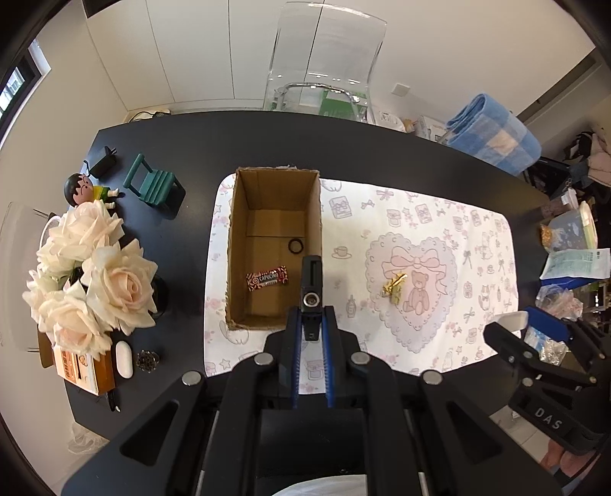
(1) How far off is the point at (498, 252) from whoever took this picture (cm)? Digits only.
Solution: 47.5
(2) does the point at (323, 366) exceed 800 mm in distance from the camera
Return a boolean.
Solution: false
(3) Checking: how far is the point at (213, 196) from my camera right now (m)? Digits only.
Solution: 0.386
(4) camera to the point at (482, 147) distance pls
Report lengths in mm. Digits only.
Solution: 663
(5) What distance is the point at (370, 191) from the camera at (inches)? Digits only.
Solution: 17.2
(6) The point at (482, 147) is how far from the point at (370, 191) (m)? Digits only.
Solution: 0.670
